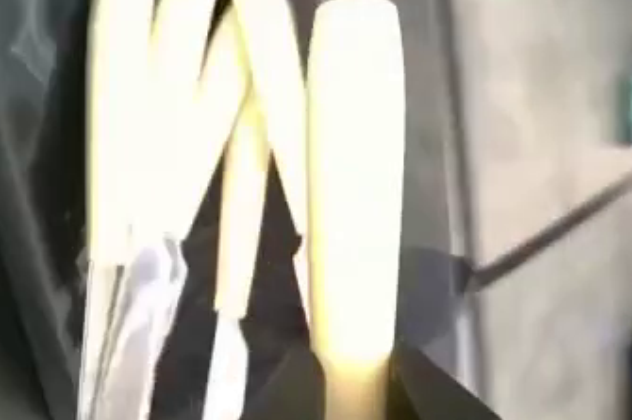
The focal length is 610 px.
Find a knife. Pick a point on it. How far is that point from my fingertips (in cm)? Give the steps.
Where the fingertips would meet: pixel (336, 376), depth ≈ 10.9 cm
Knife: pixel (357, 89), depth ≈ 9.2 cm
Ahead = object depth − fingertip depth = 9.2 − 10.9 = -1.7 cm
Right of the fingertips ≈ 0.2 cm
Down from the fingertips ≈ -4.6 cm
Straight-line distance = √(ahead² + right² + down²) = √((-1.7)² + 0.2² + (-4.6)²) = 4.9 cm
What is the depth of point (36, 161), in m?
0.199
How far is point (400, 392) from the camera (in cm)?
8.7
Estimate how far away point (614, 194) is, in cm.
244.3
